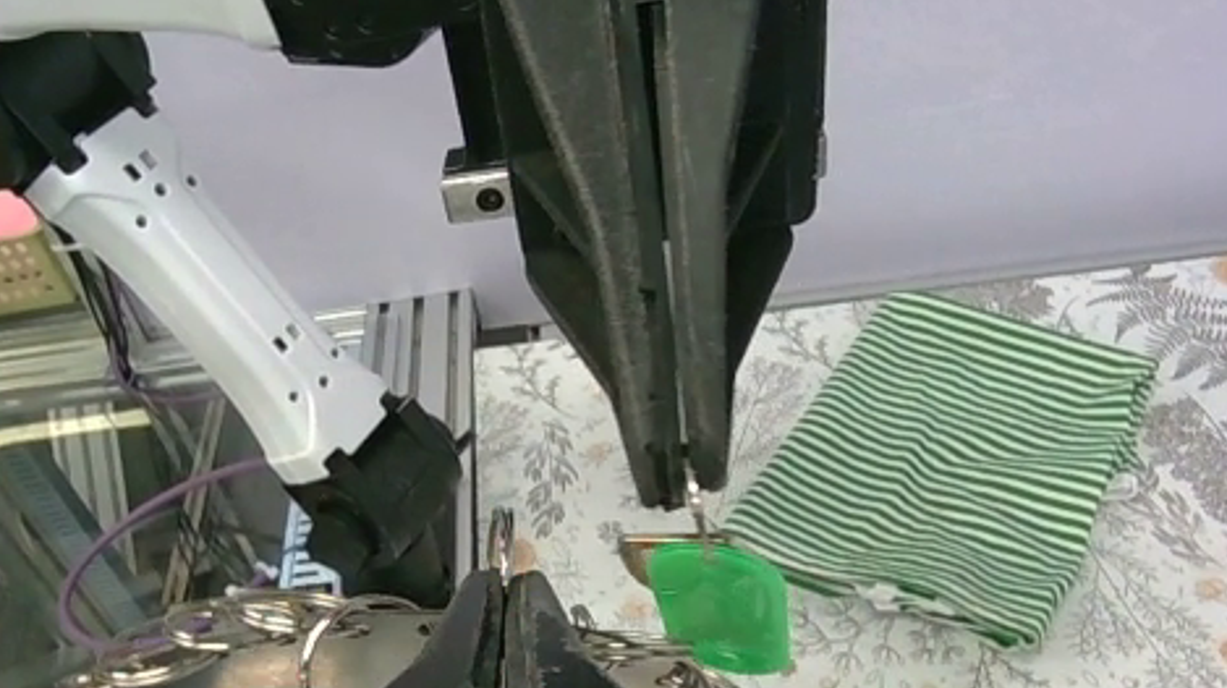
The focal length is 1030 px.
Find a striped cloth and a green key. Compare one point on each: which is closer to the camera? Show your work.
Striped cloth: pixel (943, 474), depth: about 64.8 cm
Green key: pixel (723, 600), depth: about 16.4 cm
Comparison: 16.4 < 64.8
Closer: green key
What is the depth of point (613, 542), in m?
0.663
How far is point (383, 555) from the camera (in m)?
0.559
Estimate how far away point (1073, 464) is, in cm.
63.3
